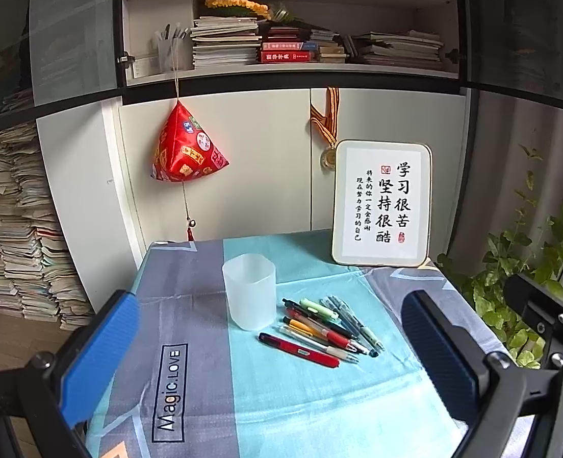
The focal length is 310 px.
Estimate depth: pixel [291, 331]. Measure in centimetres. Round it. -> 45
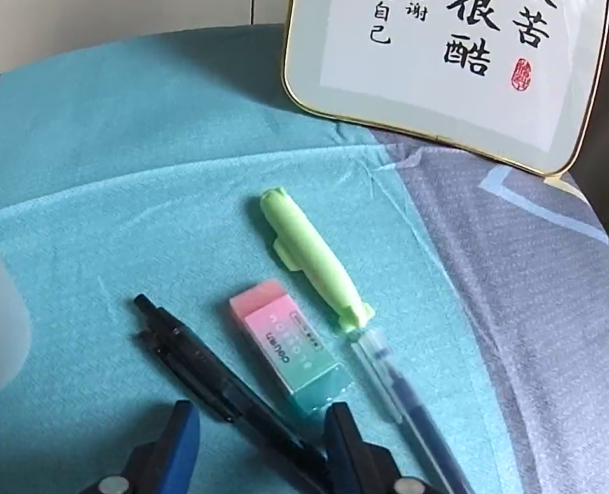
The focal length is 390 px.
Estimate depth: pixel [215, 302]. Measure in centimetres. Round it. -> 14
